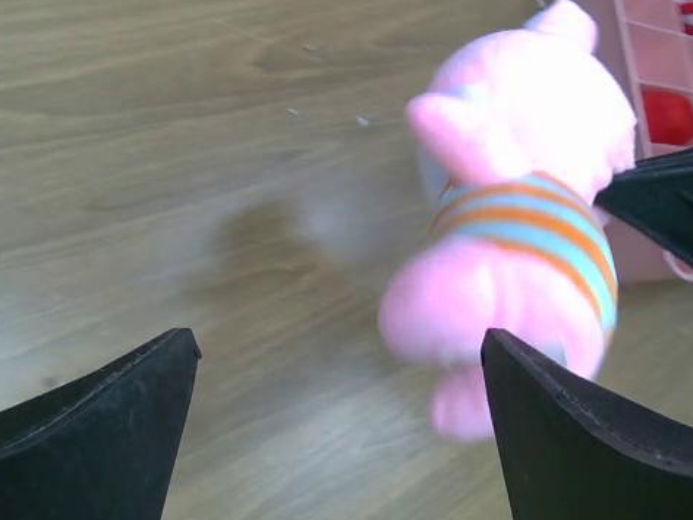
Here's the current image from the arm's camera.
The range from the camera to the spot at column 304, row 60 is 17.1 in.
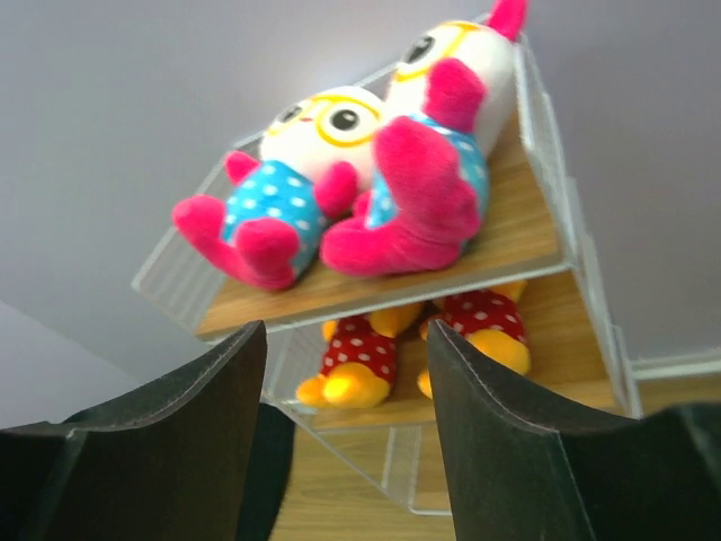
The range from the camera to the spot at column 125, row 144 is 19.4 in.
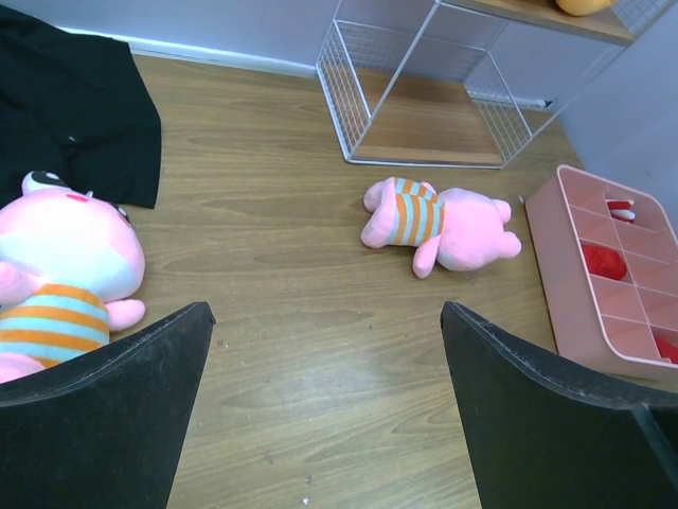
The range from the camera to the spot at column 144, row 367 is 4.0 in.
